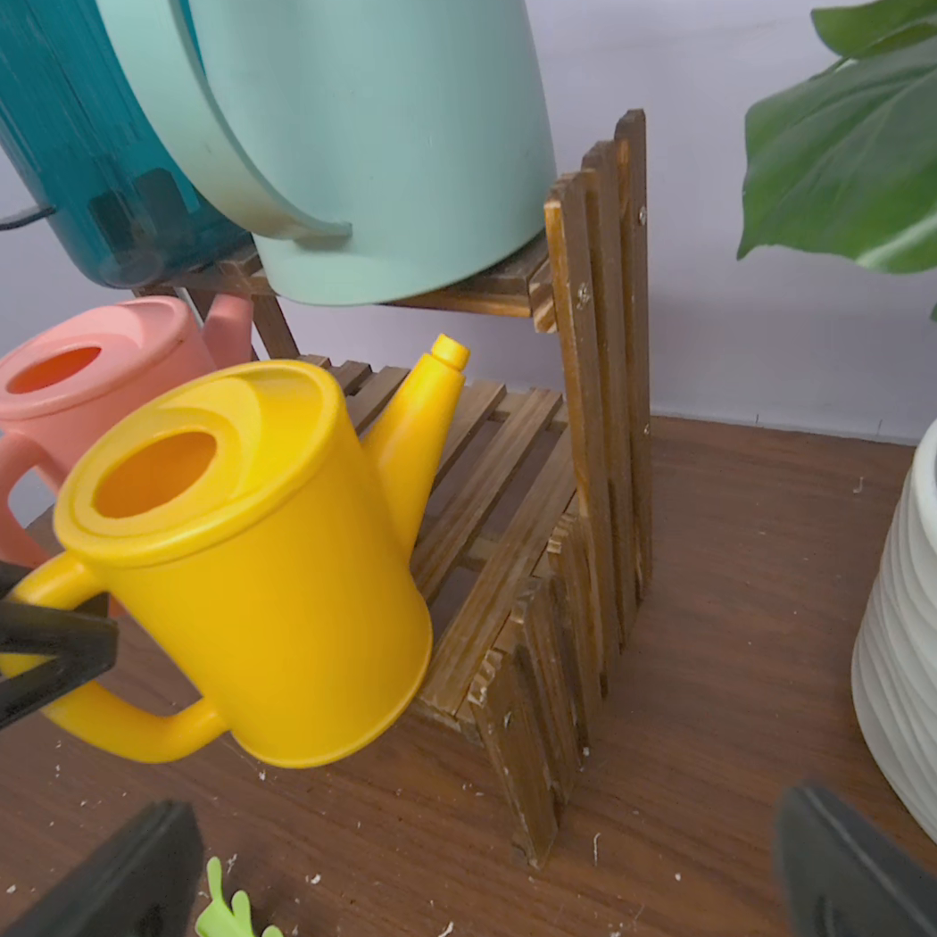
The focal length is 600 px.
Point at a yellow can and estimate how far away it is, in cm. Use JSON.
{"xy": [250, 556], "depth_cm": 18.2}
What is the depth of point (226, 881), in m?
0.37
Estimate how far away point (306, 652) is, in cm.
20.7
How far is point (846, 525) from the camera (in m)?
0.45
